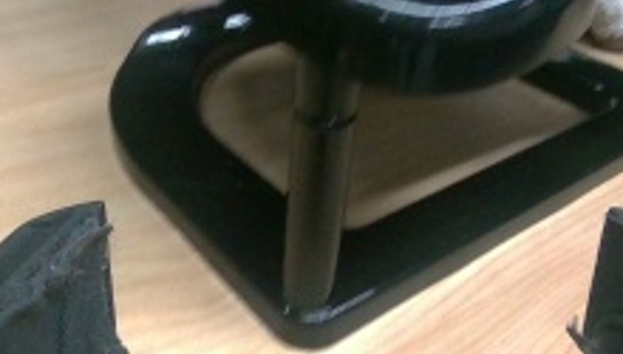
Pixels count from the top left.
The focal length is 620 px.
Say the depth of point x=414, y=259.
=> ~21.4 centimeters
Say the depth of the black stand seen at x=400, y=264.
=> ~21.1 centimeters
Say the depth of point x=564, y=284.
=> ~22.4 centimeters
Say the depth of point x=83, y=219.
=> ~9.4 centimeters
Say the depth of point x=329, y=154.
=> ~15.4 centimeters
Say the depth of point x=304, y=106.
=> ~14.9 centimeters
